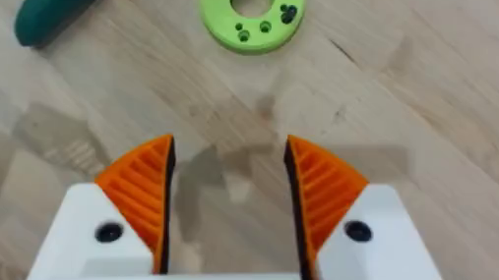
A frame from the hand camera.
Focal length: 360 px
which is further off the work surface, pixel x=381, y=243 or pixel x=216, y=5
pixel x=381, y=243

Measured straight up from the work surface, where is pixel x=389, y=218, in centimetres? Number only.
19.4

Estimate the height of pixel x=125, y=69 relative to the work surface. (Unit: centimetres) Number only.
0.0

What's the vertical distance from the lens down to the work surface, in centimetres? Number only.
31.3

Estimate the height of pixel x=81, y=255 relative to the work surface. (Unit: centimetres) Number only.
21.0

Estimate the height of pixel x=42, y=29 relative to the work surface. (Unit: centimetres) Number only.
2.4

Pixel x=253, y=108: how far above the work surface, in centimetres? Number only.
0.0

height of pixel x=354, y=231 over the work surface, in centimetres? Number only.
19.3

